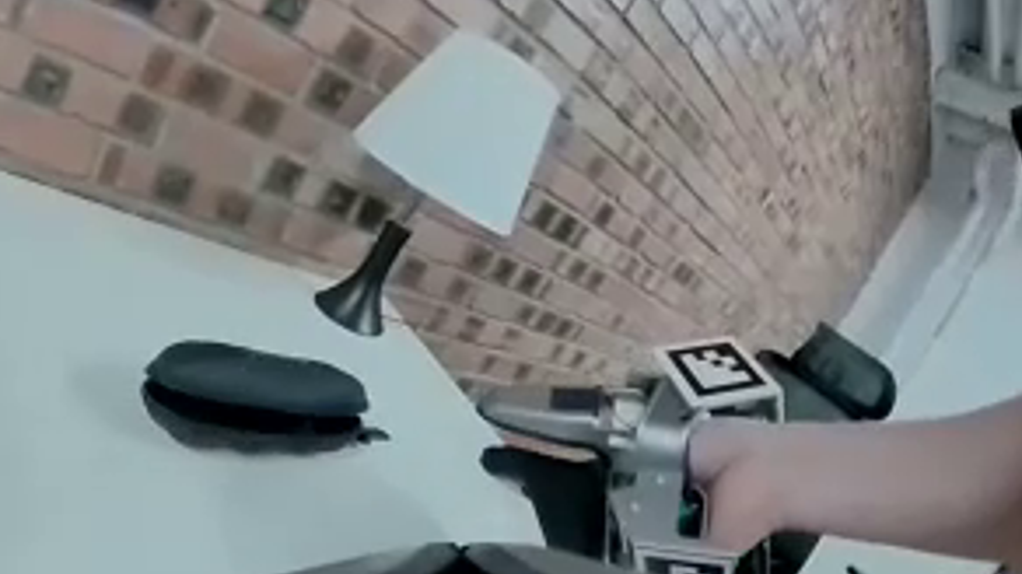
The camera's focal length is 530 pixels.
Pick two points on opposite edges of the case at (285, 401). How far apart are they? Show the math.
Physical size ≈ 16.5 cm
Edge pixels: (141, 387), (364, 410)
Size in pixels = √((364 − 141)² + (410 − 387)²) = 224 px
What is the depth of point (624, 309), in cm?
119.9
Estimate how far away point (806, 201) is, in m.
1.478
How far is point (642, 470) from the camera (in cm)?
28.4
